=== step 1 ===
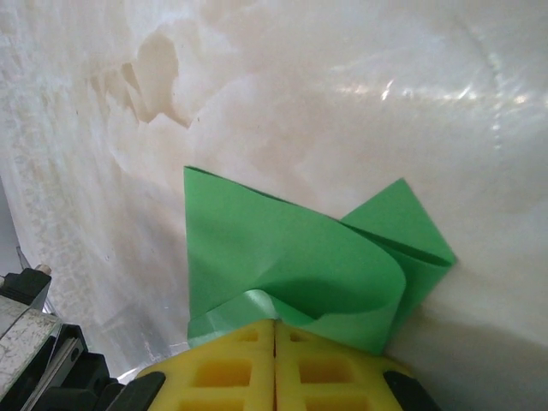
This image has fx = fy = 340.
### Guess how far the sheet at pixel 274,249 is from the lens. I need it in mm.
87 mm

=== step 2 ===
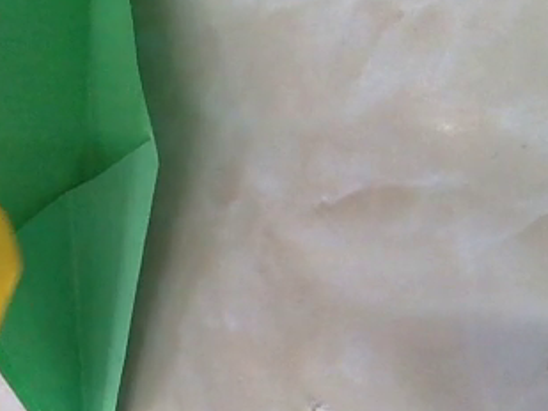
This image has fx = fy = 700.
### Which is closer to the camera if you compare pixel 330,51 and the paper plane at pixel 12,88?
pixel 330,51

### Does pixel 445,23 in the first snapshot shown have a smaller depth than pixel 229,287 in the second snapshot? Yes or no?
yes

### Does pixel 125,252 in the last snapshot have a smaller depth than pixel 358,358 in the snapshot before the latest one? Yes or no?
no

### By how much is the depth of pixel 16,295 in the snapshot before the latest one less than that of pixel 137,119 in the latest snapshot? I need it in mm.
66 mm

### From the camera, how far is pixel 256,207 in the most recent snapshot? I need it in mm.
151 mm

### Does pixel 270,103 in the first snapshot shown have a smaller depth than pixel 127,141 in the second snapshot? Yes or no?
yes

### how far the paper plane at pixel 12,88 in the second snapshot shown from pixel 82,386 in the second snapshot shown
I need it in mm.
87 mm

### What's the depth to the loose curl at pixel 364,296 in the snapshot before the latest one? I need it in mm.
70 mm

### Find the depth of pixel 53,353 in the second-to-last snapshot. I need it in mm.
149 mm

